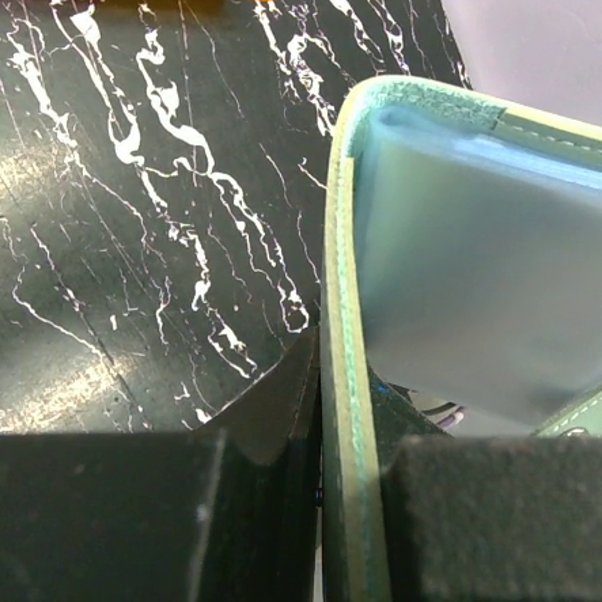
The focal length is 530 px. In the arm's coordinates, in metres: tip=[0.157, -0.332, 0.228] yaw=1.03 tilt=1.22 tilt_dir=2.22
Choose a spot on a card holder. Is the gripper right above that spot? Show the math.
Card holder: at (464, 254)
Spot straight below the gripper: (62, 361)
Gap right in the image ~ -0.007 m (measured in the arm's xy plane; from this camera angle, the point appears right of the landing spot)
Gap up in the image ~ 0.017 m
Image right, in the arm's axes = (cos(yaw), sin(yaw)) = (cos(1.03), sin(1.03)) = (0.515, 0.857)
Image up, in the arm's axes = (-sin(yaw), cos(yaw)) = (-0.857, 0.515)
Move = gap right * image right + gap up * image up = -0.007 * (0.515, 0.857) + 0.017 * (-0.857, 0.515) = (-0.018, 0.003) m
Target = tip + move = (0.157, -0.332) + (-0.018, 0.003) = (0.139, -0.329) m
Distance to move = sqrt((-0.018)**2 + 0.003**2) = 0.018 m
Lined up (within 0.02 m)? 0.018 < 0.02, so yes
